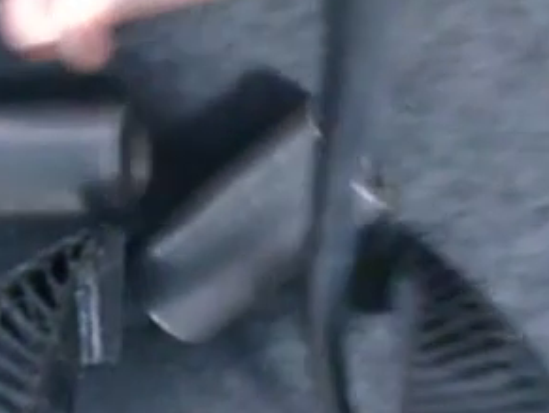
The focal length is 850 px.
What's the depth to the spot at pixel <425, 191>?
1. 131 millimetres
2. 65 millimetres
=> 1
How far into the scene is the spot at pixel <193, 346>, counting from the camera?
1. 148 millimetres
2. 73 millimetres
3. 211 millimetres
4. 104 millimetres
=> 1
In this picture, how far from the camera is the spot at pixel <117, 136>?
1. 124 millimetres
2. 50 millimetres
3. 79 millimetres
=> 1
